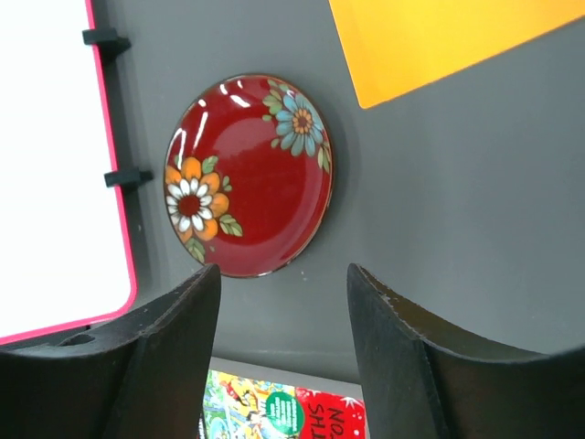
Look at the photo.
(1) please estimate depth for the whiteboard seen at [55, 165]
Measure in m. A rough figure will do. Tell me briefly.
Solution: It's about 0.32 m away.
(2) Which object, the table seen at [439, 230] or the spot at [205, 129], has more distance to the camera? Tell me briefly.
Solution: The spot at [205, 129] is more distant.
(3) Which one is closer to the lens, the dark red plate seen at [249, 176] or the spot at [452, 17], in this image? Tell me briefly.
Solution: The spot at [452, 17] is nearer the lens.
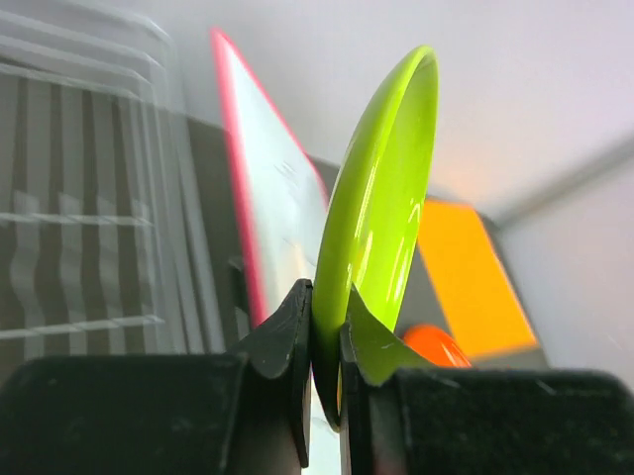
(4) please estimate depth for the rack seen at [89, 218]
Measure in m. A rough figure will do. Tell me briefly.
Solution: It's about 0.41 m away.
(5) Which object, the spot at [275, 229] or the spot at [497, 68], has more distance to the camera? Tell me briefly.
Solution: The spot at [497, 68] is more distant.
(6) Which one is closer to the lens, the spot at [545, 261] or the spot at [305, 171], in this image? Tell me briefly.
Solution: The spot at [305, 171] is nearer the lens.
